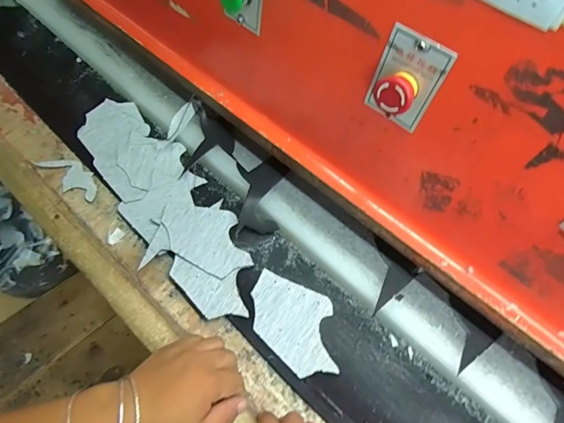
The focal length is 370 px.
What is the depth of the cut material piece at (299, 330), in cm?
47.2
